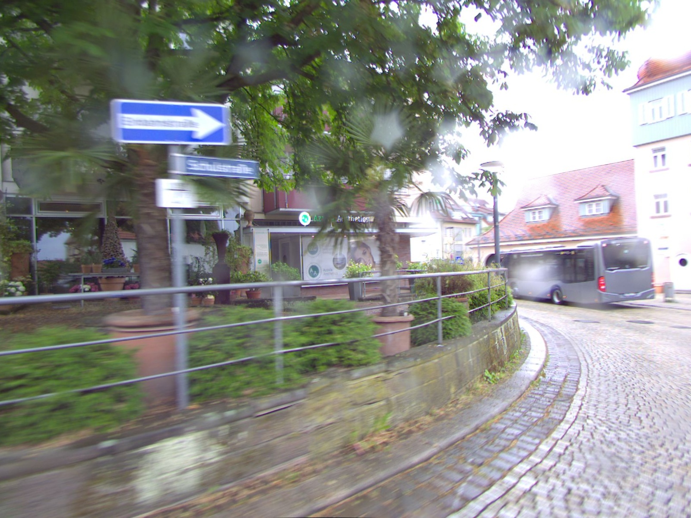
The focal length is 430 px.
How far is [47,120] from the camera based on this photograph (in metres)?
3.56

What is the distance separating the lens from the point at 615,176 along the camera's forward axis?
36.2 m

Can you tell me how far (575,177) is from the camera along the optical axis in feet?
128

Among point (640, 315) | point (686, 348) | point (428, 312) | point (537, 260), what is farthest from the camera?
point (537, 260)

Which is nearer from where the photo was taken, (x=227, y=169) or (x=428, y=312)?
(x=227, y=169)

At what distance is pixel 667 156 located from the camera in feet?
103

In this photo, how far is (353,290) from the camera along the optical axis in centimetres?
1435

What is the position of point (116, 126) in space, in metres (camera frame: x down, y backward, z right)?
(-0.92, -3.02, -1.66)

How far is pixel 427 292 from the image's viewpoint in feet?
22.1

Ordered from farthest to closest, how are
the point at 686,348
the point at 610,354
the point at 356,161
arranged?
the point at 686,348
the point at 610,354
the point at 356,161

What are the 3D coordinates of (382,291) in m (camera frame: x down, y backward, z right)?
(0.36, -5.00, 0.43)

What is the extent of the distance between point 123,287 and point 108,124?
418 inches

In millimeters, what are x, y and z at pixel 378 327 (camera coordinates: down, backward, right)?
(754, -4862, 379)

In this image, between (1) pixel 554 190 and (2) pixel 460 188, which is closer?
(2) pixel 460 188

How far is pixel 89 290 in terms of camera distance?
1161cm

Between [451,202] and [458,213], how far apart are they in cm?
7333

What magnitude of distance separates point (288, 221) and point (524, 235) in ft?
90.8

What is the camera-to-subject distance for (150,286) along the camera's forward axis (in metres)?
3.57

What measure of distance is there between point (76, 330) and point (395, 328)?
482cm

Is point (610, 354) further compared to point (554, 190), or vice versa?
point (554, 190)

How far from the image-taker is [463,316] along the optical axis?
6862 millimetres

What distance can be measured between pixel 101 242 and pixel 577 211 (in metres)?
35.8

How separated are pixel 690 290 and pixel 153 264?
33895mm
